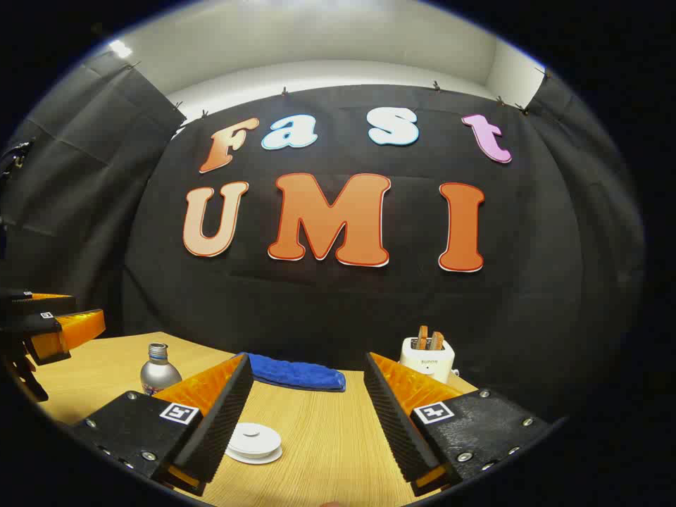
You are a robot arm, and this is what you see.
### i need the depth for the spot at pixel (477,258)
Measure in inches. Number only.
22.7

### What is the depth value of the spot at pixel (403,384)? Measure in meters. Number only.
0.098

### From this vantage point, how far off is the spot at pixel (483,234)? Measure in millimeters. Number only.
580

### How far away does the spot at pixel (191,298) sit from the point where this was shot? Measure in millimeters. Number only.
686

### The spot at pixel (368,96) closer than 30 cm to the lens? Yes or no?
No

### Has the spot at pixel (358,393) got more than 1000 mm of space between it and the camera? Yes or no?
No

